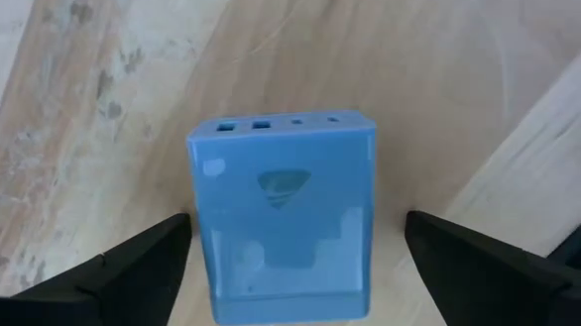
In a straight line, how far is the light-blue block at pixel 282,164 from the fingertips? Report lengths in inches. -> 1.6 in
